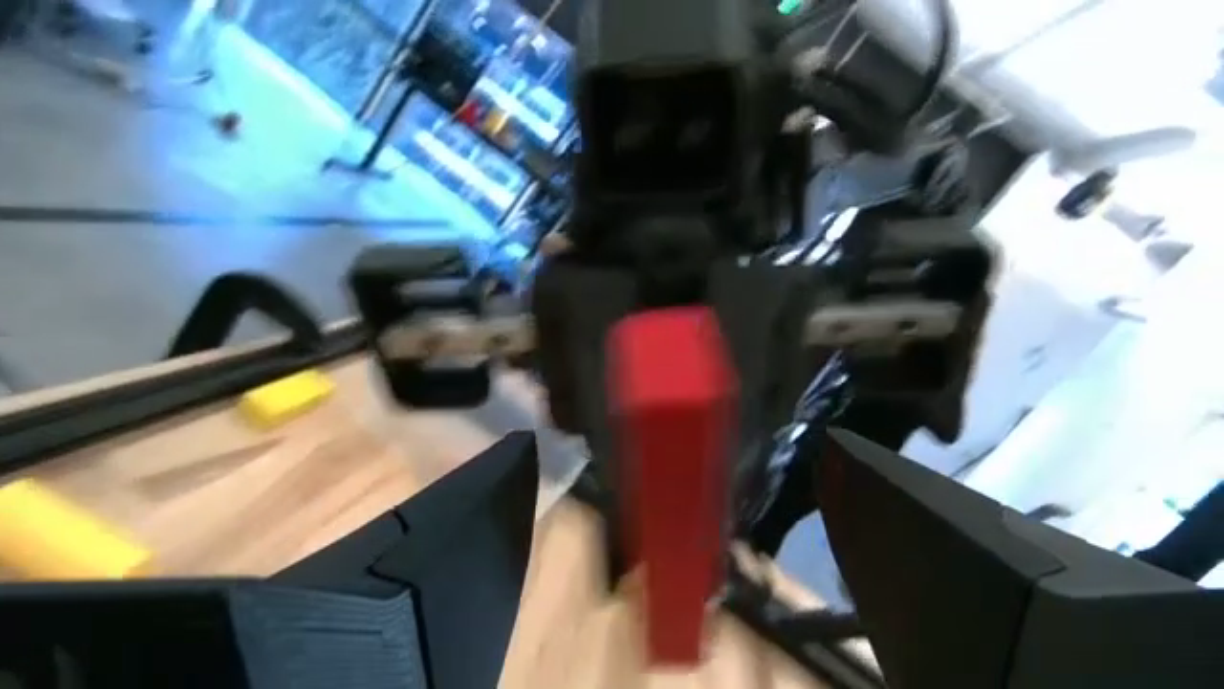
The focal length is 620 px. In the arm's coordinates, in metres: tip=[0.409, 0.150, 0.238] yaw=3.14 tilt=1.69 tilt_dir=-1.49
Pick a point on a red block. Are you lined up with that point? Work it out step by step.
Red block: pixel (670, 360)
Where the gripper would land, going straight down: (648, 493)
Gap right in the image ≈ -0.012 m (measured parallel to the ground, though from here the point appears right of the landing spot)
Gap up in the image ≈ -0.003 m
Image right, in the arm's axes = (cos(yaw), sin(yaw)) = (cos(3.14), sin(3.14)) = (-1.000, 0.002)
Image up, in the arm's axes = (-sin(yaw), cos(yaw)) = (-0.002, -1.000)
Move = gap right * image right + gap up * image up = -0.012 * (-1.000, 0.002) + (-0.003) * (-0.002, -1.000) = (0.012, 0.003) m
Target = tip + move = (0.409, 0.150) + (0.012, 0.003) = (0.421, 0.153) m
Distance to move = sqrt(0.012^2 + 0.003^2) = 0.012 m
Lined up (within 0.02 m)? 0.012 < 0.02, so yes
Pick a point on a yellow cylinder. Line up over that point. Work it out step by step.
Yellow cylinder: pixel (62, 546)
Where the gripper would land, going straight down: (648, 493)
Gap right in the image ≈ -0.141 m
Gap up in the image ≈ 0.123 m (measured parallel to the ground, though from here the point appears below the landing spot)
Image right, in the arm's axes = (cos(yaw), sin(yaw)) = (cos(3.14), sin(3.14)) = (-1.000, 0.002)
Image up, in the arm's axes = (-sin(yaw), cos(yaw)) = (-0.002, -1.000)
Move = gap right * image right + gap up * image up = -0.141 * (-1.000, 0.002) + 0.123 * (-0.002, -1.000) = (0.141, -0.123) m
Target = tip + move = (0.409, 0.150) + (0.141, -0.123) = (0.550, 0.027) m
Distance to move = sqrt(0.141^2 + (-0.123)^2) = 0.187 m
Lined up before moving (within 0.02 m)? 0.187 >= 0.02, so no
